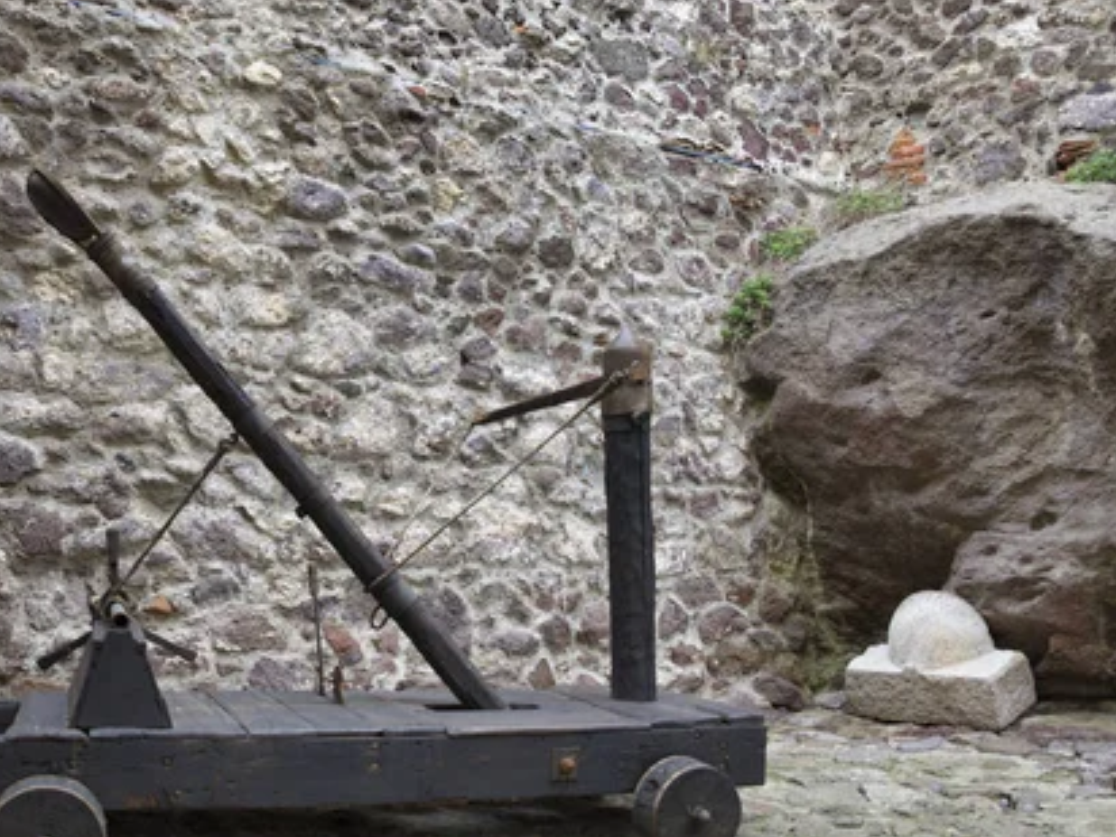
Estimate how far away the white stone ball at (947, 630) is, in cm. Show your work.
Endpoints: (886, 642), (994, 643)
True size ≈ 39.8 cm
Size in the image = √((994 - 886)² + (643 - 642)²) = 108 px
Focal length ≈ 1260 px
Depth = focal length · true size / size in the image = 1260 · 39.8 / 108 = 464.3 cm
